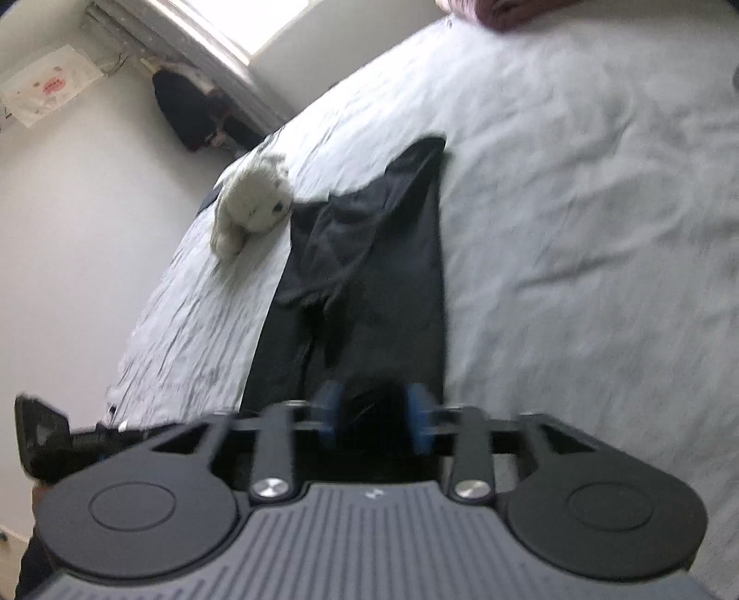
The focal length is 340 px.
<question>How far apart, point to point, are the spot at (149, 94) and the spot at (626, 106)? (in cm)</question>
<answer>298.6 centimetres</answer>
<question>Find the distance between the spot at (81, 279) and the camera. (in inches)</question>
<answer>54.7 inches</answer>
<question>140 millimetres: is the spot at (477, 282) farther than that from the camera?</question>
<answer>yes</answer>
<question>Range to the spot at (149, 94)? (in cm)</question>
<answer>187.7 centimetres</answer>
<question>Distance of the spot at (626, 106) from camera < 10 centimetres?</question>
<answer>no</answer>
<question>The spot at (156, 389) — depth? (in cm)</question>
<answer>57.5 centimetres</answer>
